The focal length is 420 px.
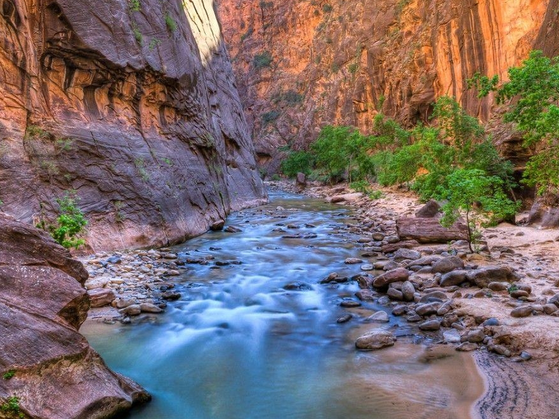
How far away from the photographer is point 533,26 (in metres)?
20.6

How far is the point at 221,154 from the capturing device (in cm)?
2492

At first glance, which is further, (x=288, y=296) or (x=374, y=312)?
(x=288, y=296)

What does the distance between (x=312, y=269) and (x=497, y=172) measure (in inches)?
438

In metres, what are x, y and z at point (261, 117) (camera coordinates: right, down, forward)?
(-2.66, -15.18, 67.03)

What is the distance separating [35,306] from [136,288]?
15.7 ft

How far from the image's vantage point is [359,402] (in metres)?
5.25

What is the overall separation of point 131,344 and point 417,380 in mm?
4512

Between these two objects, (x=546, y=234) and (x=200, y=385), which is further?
(x=546, y=234)

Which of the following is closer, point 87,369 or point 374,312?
point 87,369

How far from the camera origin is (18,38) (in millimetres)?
11712

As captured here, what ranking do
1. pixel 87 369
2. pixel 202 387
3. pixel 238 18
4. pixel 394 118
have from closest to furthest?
1. pixel 87 369
2. pixel 202 387
3. pixel 394 118
4. pixel 238 18

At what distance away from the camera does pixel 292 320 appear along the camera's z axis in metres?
8.42

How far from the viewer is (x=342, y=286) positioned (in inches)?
402

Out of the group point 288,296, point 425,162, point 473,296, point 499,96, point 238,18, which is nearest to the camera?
point 473,296

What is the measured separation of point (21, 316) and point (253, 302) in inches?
213

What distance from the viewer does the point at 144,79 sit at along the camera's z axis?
16236mm

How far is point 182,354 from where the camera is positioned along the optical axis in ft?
23.5

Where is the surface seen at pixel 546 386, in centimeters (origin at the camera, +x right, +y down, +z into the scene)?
(304, 197, 496)

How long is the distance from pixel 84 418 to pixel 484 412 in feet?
13.7

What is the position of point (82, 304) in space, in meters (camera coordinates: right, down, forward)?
(-2.44, 1.14, 5.53)

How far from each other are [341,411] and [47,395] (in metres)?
3.12

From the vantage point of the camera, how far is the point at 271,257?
1369 centimetres
